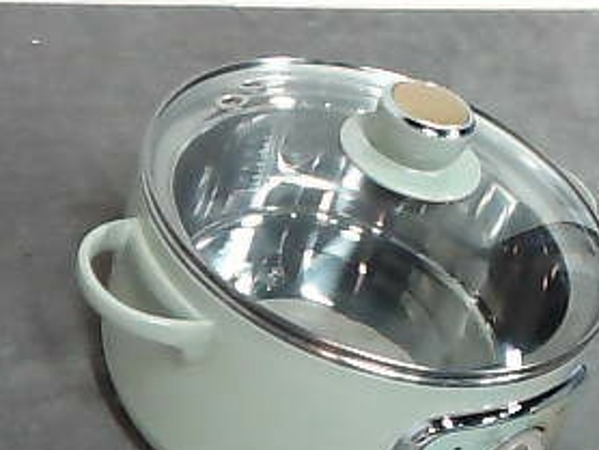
The photo places pixel x=261, y=121 at a depth of 52.6 centimetres.
The camera sees pixel x=143, y=80 at a depth of 77.0 centimetres.
The photo places pixel x=5, y=209 at a depth of 61.7 centimetres.
Checking pixel x=59, y=184 against pixel x=494, y=448, the farther from the camera turns out to be pixel x=59, y=184.
Comparing pixel x=76, y=179 and pixel x=162, y=339, the smaller distance from the camera belongs to pixel x=162, y=339.
